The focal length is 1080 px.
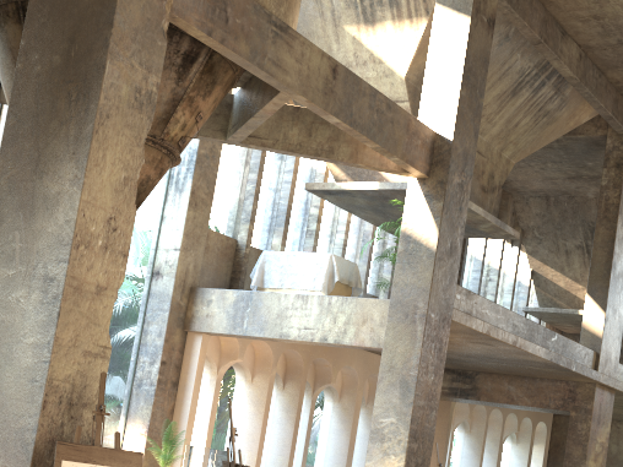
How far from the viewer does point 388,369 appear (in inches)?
572

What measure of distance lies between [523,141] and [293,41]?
369 inches

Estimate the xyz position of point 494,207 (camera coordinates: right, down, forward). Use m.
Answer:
(4.55, -0.62, 26.78)

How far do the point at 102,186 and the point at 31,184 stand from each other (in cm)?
64

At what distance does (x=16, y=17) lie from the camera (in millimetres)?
11894

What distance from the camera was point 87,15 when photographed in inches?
356

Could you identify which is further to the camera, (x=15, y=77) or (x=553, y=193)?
(x=553, y=193)

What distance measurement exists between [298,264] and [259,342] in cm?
217

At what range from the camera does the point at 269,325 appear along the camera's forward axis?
16.3 meters

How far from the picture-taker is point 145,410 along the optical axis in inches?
661

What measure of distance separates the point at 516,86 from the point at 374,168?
5460mm

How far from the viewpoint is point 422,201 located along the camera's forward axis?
1492 centimetres

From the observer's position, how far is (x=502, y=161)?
2055cm

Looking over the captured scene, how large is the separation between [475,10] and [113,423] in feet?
146

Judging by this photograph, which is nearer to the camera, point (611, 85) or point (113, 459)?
point (113, 459)

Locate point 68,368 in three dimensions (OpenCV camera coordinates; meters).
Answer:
(-1.91, 1.06, 8.45)

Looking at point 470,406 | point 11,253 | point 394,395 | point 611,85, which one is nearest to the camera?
point 11,253

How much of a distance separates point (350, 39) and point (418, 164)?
3.89 metres

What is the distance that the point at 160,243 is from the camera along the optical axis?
57.4 feet

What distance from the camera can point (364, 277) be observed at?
21.5m

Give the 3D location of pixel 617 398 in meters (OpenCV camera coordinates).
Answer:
(6.58, 3.55, 22.79)

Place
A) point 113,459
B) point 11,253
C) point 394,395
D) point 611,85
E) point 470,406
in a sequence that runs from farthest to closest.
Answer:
point 470,406 > point 611,85 > point 394,395 > point 11,253 > point 113,459

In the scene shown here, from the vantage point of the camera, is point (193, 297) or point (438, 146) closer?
point (438, 146)
